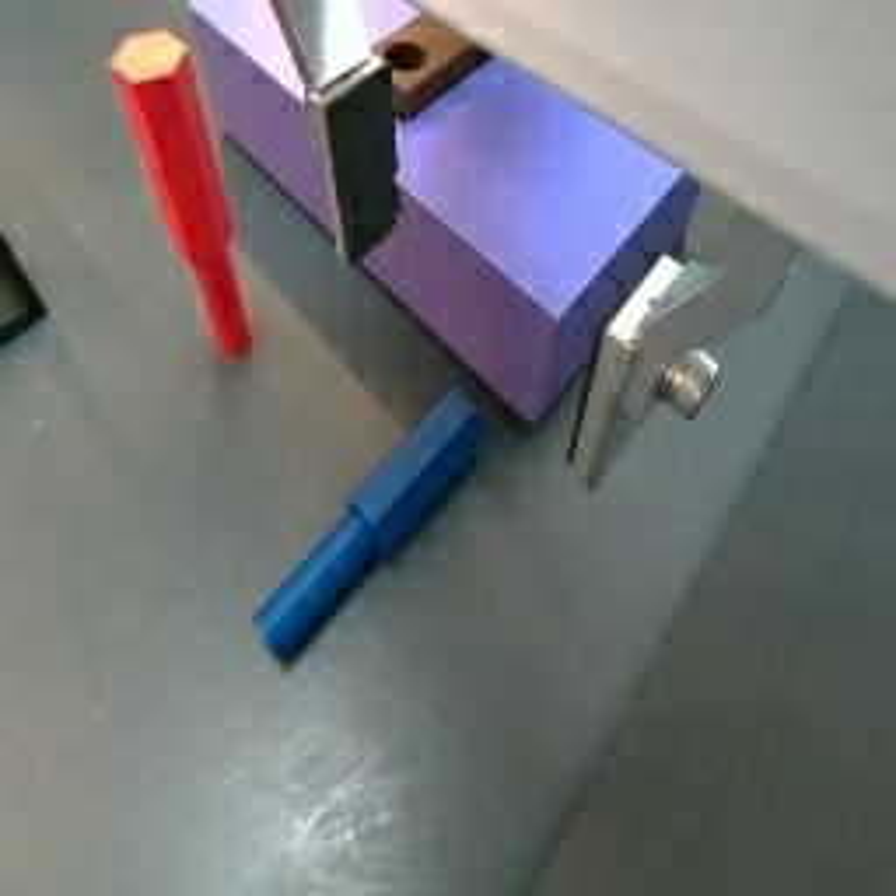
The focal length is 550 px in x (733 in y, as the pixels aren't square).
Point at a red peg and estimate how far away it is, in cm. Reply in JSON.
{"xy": [155, 71], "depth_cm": 16.3}
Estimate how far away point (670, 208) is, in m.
0.230
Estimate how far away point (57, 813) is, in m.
0.168
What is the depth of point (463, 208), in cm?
21.1
